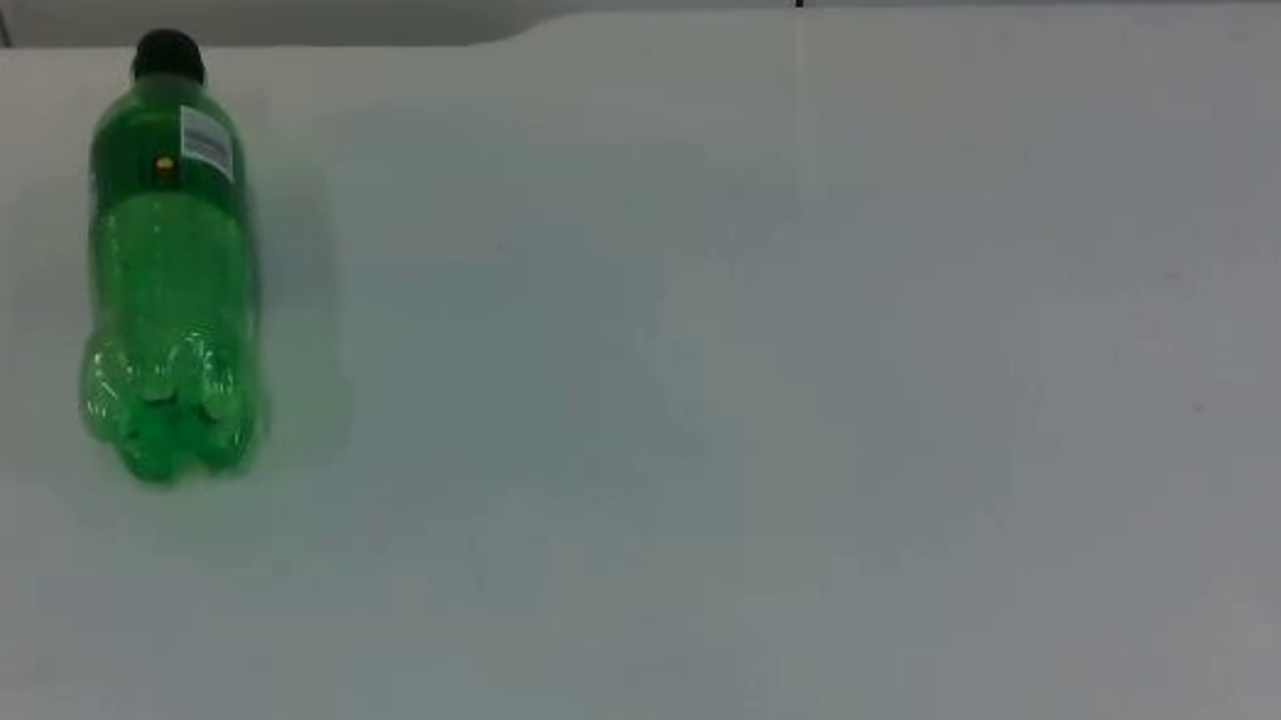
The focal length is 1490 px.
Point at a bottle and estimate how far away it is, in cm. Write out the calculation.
Pixel: (172, 383)
Endpoints: (91, 259), (252, 251)
Size in the image = √((252 - 91)² + (259 - 251)²) = 161 px
Actual size ≈ 6.1 cm
Depth = focal length · actual size / size in the image = 1490 · 6.1 / 161 = 56.5 cm
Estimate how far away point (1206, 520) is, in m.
0.517
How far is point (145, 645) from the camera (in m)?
0.500
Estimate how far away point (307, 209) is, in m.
0.650
